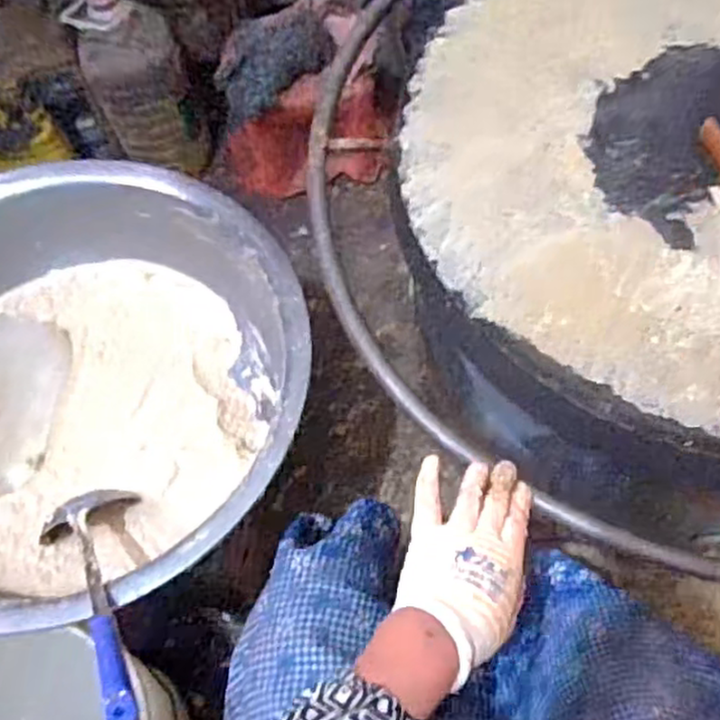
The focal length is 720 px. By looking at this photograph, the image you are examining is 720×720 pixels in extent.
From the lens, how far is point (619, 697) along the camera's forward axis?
21.12 inches

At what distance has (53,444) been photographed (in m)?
0.86

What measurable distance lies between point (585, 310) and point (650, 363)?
70 mm

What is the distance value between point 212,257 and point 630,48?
1.673ft

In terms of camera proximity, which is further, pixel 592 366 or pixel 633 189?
pixel 633 189

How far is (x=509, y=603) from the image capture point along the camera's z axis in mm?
473

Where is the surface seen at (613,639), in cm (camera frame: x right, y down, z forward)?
(22.1, 24.3, 57.9)

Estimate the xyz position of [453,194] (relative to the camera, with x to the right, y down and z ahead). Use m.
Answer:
(0.087, -0.143, 0.667)

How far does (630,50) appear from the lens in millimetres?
747

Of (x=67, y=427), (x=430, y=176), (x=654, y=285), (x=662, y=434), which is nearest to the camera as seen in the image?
(x=662, y=434)

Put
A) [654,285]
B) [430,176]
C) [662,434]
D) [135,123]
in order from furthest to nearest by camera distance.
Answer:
[135,123], [430,176], [654,285], [662,434]

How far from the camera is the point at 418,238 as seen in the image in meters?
0.65

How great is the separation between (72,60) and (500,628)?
1173mm

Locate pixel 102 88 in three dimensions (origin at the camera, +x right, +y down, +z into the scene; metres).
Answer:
(-0.412, -0.433, 1.316)

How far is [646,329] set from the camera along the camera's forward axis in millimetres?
591

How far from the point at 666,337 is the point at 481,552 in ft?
0.81

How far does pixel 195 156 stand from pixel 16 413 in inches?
27.65

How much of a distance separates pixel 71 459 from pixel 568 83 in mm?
666

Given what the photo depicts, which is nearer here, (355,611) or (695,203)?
(355,611)

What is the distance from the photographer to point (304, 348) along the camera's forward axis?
77.4 centimetres

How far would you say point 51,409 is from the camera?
0.88 m

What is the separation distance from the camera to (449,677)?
1.404 ft
